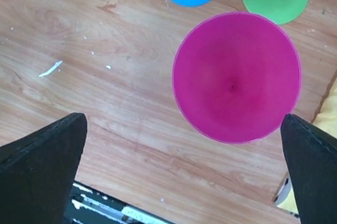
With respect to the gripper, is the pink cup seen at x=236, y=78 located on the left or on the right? Right, I think.
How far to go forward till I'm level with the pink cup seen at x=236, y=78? About 12.0 centimetres.
